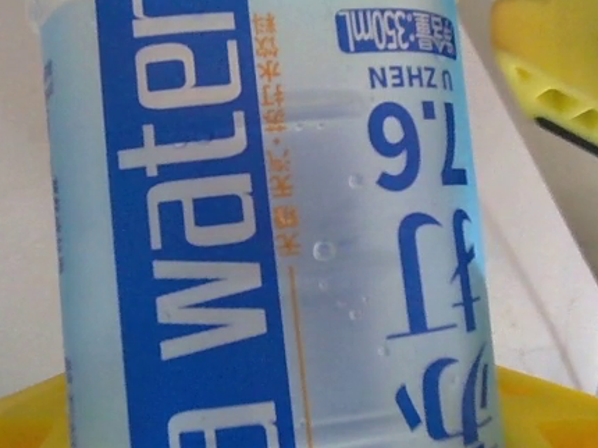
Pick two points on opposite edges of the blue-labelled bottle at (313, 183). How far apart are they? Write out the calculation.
True size ~ 4.6 cm
Opposite edges: (57, 207), (473, 169)
Size in pixels = sqrt((473 - 57)**2 + (207 - 169)**2) = 418 px
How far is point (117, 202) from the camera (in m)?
0.055
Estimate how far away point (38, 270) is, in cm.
21.9
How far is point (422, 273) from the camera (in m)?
0.057
